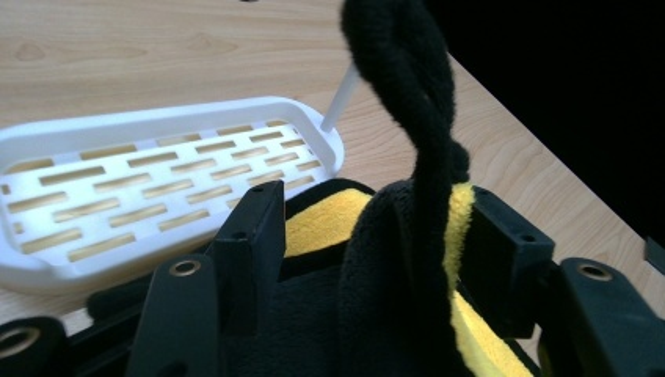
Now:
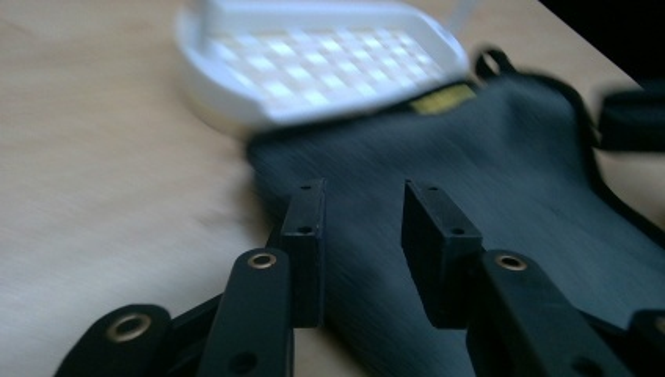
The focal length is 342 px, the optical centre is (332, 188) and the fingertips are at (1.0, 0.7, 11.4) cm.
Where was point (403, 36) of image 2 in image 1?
[288, 131]
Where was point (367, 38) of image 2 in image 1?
[240, 140]
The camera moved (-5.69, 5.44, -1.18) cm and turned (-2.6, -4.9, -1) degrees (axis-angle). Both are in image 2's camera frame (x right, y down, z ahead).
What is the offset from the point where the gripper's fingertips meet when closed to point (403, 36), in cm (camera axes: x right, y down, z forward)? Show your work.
Same point in image 1: (288, 131)
Lens distortion: small
Corrected for the turn = (288, 131) rotated by (2.6, 4.9, 1) degrees = (318, 115)
Shift in x = 318 - 403 = -85 px
Pixels from centre = 318 - 332 = -14 px
Depth = (focal length * move right - pixels from centre * move ahead) / shift = (342 * (-5.69) - (-14) * (-1.18)) / (-85) = (-1945.98 - 16.52) / (-85) = -1962.5 / (-85) = 23.1 cm
Right of the camera = (x - centre x) * depth / focal length = (403 - 332) * 23.1 / 342 = 4.8 cm
Down from the camera = (y - centre y) * depth / focal length = (36 - 188) * 23.1 / 342 = -10.3 cm
From the fingertips = (right, down, depth) - fingertips = (4.8, -10.3, 23.1) - (1.0, 0.7, 11.4) = (3.8, -11.0, 11.7) cm
Would the fingertips close on that exact spot? no
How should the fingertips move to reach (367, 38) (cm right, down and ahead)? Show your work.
Same point in image 1: (240, 140)
Lens distortion: small
Corrected for the turn = (240, 140) rotated by (2.6, 4.9, 1) degrees = (271, 124)
Shift in x = 271 - 367 = -96 px
Pixels from centre = 271 - 332 = -61 px
Depth = (focal length * move right - pixels from centre * move ahead) / shift = (342 * (-5.69) - (-61) * (-1.18)) / (-96) = (-1945.98 - 71.98) / (-96) = -2017.96 / (-96) = 21.0 cm
Right of the camera = (x - centre x) * depth / focal length = (367 - 332) * 21.0 / 342 = 2.1 cm
Down from the camera = (y - centre y) * depth / focal length = (38 - 188) * 21.0 / 342 = -9.2 cm
From the fingertips = (right, down, depth) - fingertips = (2.1, -9.2, 21.0) - (1.0, 0.7, 11.4) = (1.1, -9.9, 9.6) cm
Would the fingertips close on that exact spot? no
